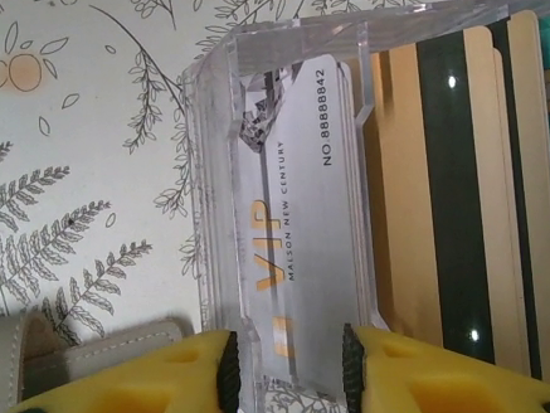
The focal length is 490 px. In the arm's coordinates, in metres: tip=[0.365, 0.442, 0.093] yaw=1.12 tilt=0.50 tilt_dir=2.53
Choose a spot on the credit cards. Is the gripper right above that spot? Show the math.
Credit cards: pixel (470, 204)
Going straight down, the gripper lands at: (277, 303)
Gap right in the image ≈ 0.045 m
Gap up in the image ≈ 0.026 m
Image right, in the arm's axes = (cos(yaw), sin(yaw)) = (cos(1.12), sin(1.12)) = (0.436, 0.900)
Image up, in the arm's axes = (-sin(yaw), cos(yaw)) = (-0.900, 0.436)
Move = gap right · image right + gap up · image up = 0.045 · (0.436, 0.900) + 0.026 · (-0.900, 0.436) = (-0.004, 0.052) m
Target = tip + move = (0.365, 0.442) + (-0.004, 0.052) = (0.361, 0.494) m
Distance to move = √((-0.004)² + 0.052²) = 0.052 m
Lined up (within 0.02 m)? 0.052 ≥ 0.02, so no
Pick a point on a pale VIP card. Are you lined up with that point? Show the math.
Pale VIP card: pixel (295, 228)
Going straight down, the gripper lands at: (277, 303)
Gap right in the image ≈ 0.005 m
Gap up in the image ≈ 0.020 m
Image right, in the arm's axes = (cos(yaw), sin(yaw)) = (cos(1.12), sin(1.12)) = (0.436, 0.900)
Image up, in the arm's axes = (-sin(yaw), cos(yaw)) = (-0.900, 0.436)
Move = gap right · image right + gap up · image up = 0.005 · (0.436, 0.900) + 0.020 · (-0.900, 0.436) = (-0.016, 0.013) m
Target = tip + move = (0.365, 0.442) + (-0.016, 0.013) = (0.349, 0.455) m
Distance to move = √((-0.016)² + 0.013²) = 0.021 m
Lined up (within 0.02 m)? 0.021 ≥ 0.02, so no
